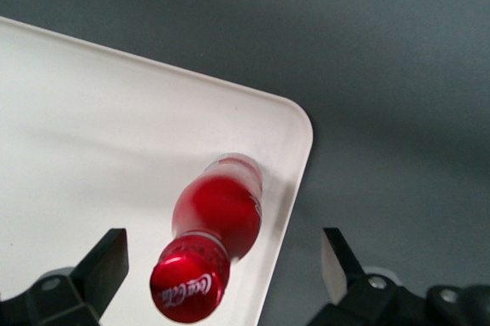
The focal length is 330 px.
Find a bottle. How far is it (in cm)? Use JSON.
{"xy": [215, 223], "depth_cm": 16.8}
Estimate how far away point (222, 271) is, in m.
0.128
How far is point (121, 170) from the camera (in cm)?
29.9
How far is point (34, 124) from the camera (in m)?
0.301
